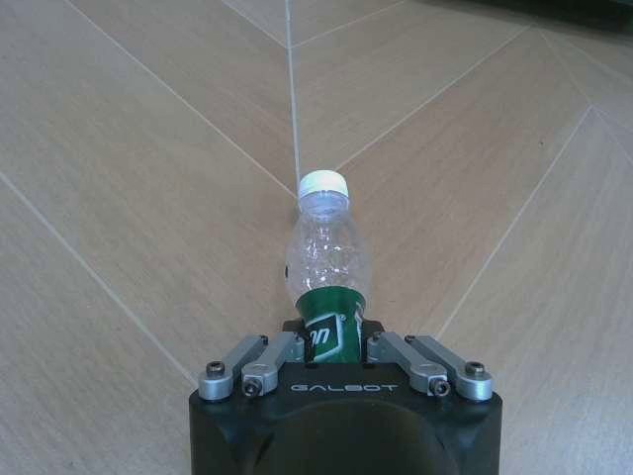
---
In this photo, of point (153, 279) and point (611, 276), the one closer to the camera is point (153, 279).
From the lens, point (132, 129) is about 287mm away.
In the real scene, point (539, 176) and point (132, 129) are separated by 355mm, point to point.
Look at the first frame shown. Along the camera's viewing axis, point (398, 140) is 343mm out.
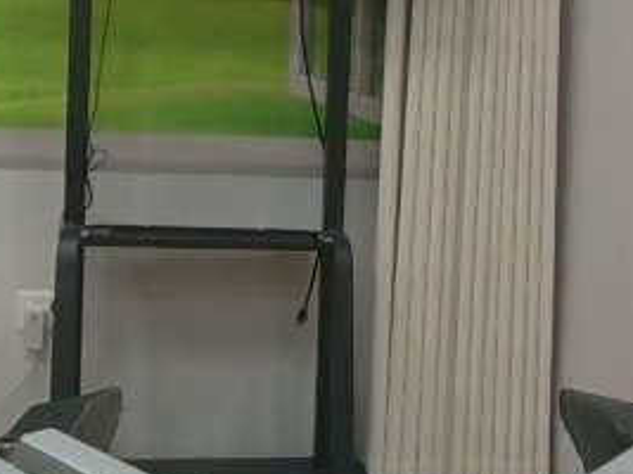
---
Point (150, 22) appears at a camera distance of 1921mm.
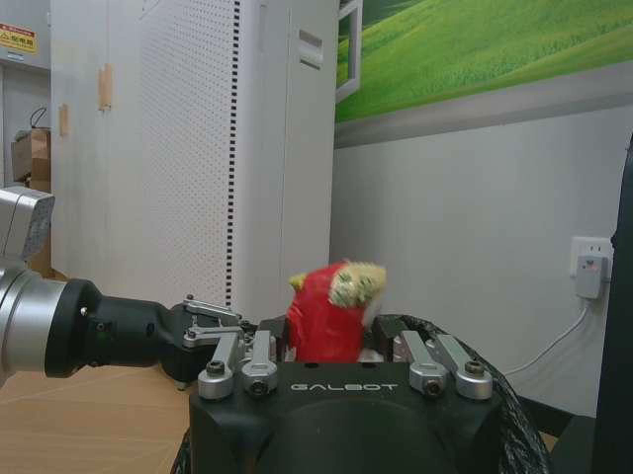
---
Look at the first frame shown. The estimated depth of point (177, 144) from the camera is 289mm.
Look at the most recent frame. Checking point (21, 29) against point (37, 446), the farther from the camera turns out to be point (21, 29).
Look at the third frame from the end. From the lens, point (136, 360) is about 208mm away.
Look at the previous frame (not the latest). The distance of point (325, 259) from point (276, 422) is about 408mm.
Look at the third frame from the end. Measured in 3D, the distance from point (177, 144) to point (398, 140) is 186mm.
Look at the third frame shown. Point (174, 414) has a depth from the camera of 868mm.
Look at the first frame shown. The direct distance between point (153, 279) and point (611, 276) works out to 347mm.
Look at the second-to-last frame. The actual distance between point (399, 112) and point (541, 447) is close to 765mm.
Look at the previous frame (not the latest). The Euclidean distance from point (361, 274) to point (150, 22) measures 693mm.
